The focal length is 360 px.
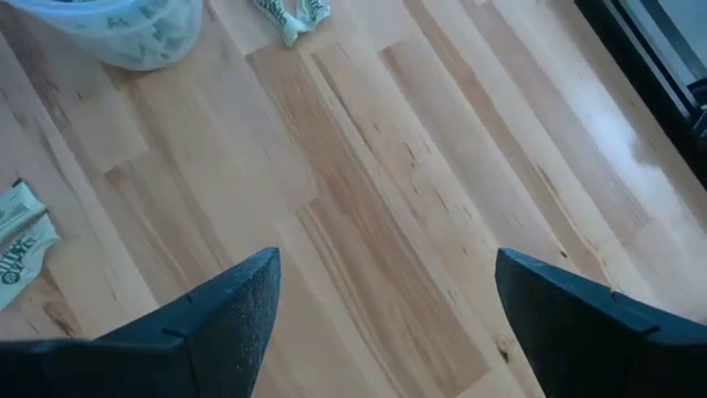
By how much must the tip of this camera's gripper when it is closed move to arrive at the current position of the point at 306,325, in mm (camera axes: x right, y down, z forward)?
(-48, 66, 132)

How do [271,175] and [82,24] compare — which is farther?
[271,175]

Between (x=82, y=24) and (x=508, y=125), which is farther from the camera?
(x=508, y=125)

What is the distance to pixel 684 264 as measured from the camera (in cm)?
29.1

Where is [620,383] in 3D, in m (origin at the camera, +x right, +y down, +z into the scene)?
(0.046, 0.032, 0.063)

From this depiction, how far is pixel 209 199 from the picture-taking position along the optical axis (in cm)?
24.5

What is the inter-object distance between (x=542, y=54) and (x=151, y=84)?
30.9 cm

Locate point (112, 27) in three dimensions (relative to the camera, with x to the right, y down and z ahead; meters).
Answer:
(-0.129, -0.090, 0.184)

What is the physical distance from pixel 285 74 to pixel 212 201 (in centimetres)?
10.7

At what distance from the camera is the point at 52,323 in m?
0.220

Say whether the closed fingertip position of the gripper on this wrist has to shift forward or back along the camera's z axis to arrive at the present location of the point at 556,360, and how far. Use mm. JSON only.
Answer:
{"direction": "back", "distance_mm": 30}

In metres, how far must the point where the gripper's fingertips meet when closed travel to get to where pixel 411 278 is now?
0.154

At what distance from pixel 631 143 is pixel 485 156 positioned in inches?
5.28

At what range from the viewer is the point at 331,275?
0.816 ft

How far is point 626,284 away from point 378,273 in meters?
0.200

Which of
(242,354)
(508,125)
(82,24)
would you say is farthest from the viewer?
(508,125)

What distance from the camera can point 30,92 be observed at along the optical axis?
23.9 centimetres

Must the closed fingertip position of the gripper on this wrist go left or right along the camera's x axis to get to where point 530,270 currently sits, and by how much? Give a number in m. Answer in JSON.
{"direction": "right", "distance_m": 0.032}

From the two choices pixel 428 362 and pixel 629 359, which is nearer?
pixel 629 359

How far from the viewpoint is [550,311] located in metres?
0.081

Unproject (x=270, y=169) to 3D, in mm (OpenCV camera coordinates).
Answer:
(-65, -22, 254)

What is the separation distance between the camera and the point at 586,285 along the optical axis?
0.259ft

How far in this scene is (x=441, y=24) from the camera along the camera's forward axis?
29.2 centimetres

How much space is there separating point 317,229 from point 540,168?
0.600 feet

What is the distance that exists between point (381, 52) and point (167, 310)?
0.258 meters

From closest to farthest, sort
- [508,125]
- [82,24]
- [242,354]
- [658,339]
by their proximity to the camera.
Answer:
1. [658,339]
2. [242,354]
3. [82,24]
4. [508,125]

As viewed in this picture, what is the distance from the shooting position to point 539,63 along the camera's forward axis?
299 millimetres
